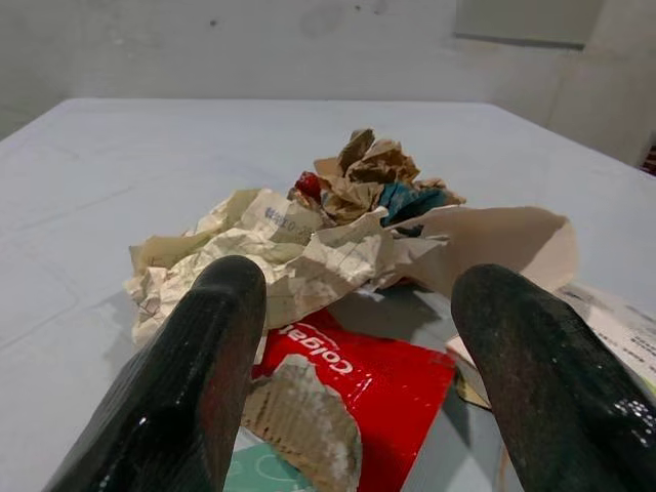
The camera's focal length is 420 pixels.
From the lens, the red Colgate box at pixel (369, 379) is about 6.2 in away.
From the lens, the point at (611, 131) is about 36.0 in away.
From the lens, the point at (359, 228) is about 7.9 in away.
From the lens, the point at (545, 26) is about 32.3 in away.
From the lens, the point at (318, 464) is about 5.7 in away.
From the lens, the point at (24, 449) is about 6.3 in away.
